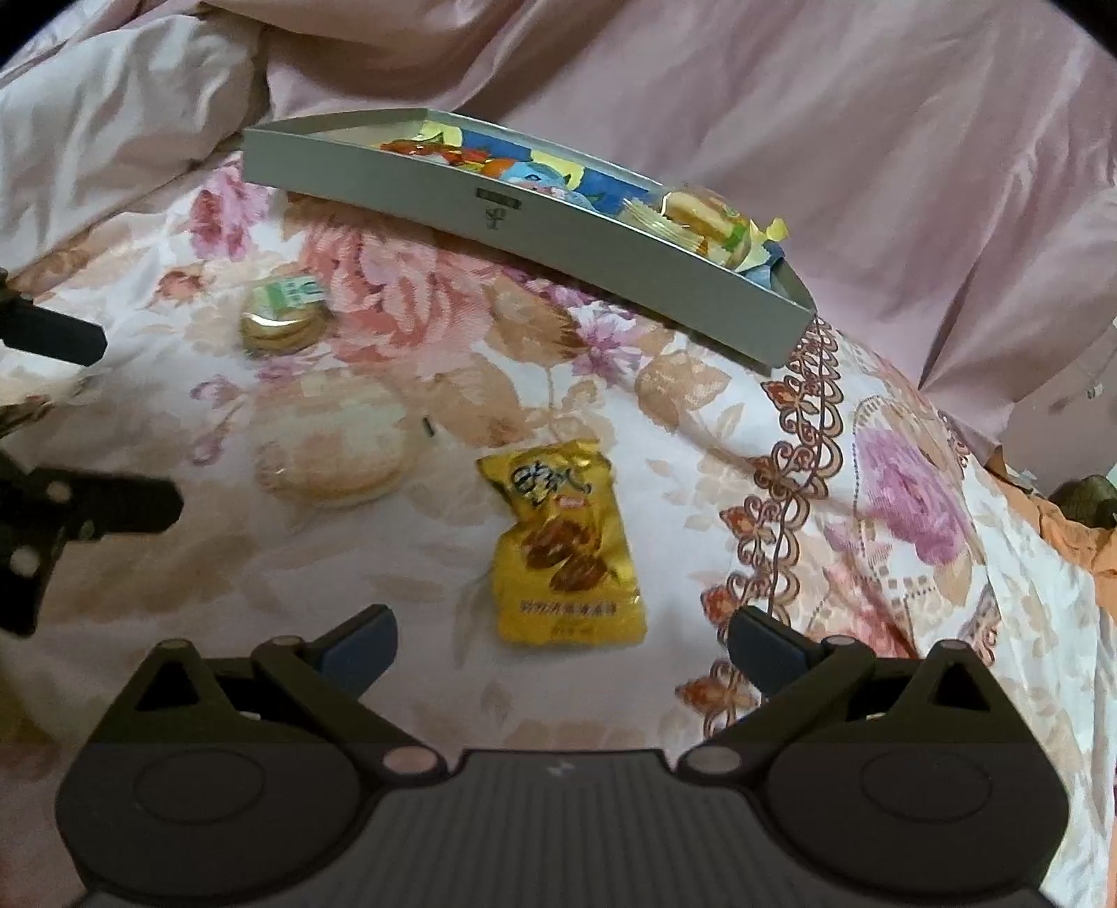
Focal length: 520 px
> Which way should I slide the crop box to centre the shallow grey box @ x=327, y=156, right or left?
left
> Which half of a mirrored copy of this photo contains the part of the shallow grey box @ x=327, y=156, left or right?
right
